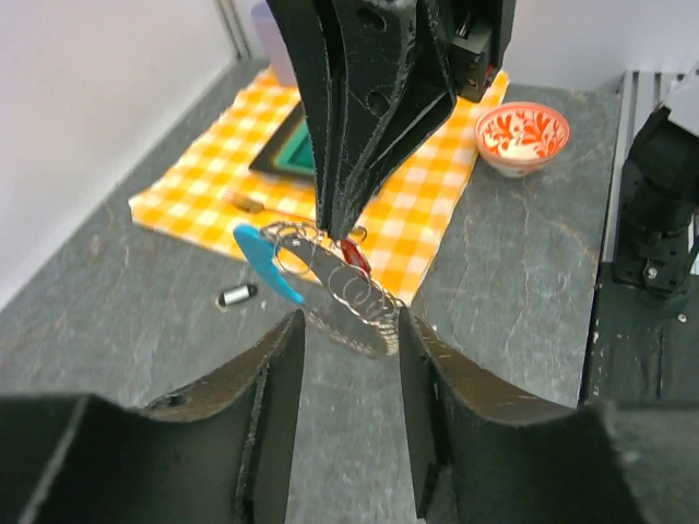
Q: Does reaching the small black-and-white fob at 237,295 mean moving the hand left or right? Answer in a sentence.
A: The lateral correction needed for the small black-and-white fob at 237,295 is to the left.
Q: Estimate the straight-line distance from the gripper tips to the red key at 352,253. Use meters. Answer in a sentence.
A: The Euclidean distance from the gripper fingertips to the red key at 352,253 is 0.064 meters.
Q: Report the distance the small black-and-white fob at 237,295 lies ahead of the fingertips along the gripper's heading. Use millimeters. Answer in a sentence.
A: Moving straight along its axis, the tool tip reaches the level of the small black-and-white fob at 237,295 after 223 millimeters.
